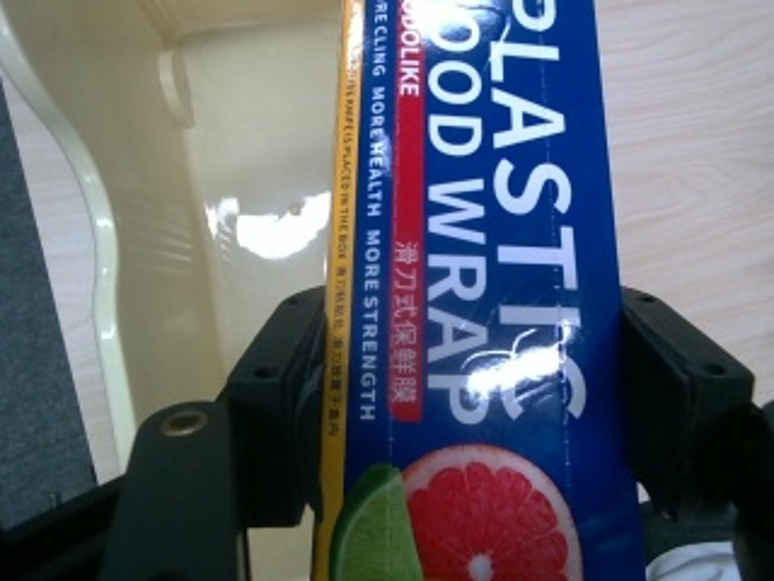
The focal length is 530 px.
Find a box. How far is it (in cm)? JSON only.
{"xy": [482, 490], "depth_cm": 8.2}
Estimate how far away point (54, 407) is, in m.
0.977
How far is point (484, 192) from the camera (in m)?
0.097
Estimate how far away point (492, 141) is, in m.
0.102
